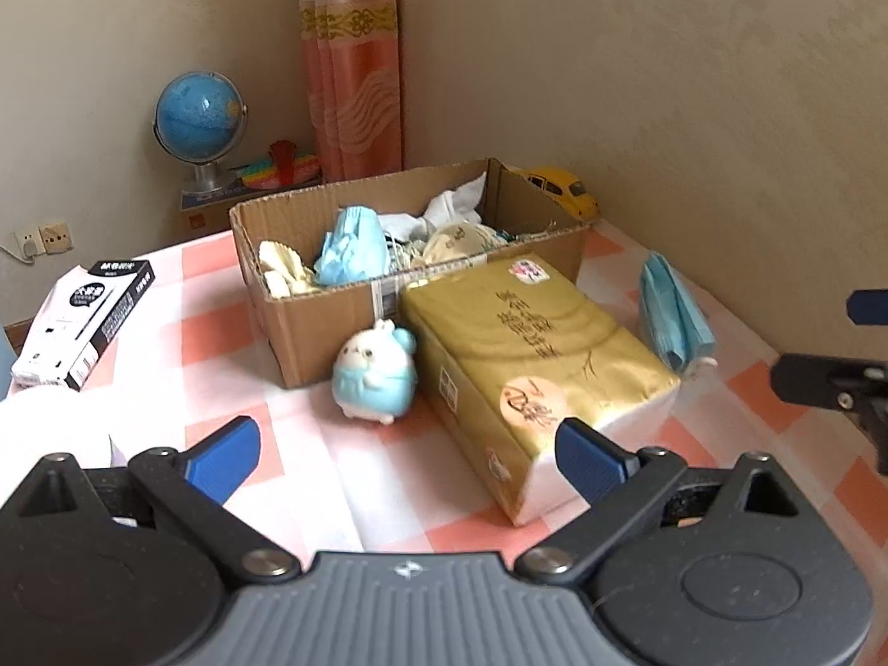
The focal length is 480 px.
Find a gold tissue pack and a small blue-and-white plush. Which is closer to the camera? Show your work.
Gold tissue pack: pixel (532, 360), depth: about 21.6 cm
Small blue-and-white plush: pixel (373, 374), depth: about 23.8 cm
Depths: 21.6 < 23.8
Closer: gold tissue pack
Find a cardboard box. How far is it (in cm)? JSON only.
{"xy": [311, 321], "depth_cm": 25.9}
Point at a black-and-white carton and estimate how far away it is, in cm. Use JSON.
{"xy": [84, 321], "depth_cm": 31.5}
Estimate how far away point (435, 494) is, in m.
0.227
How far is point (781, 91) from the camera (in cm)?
23.9
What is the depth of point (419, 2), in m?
0.689
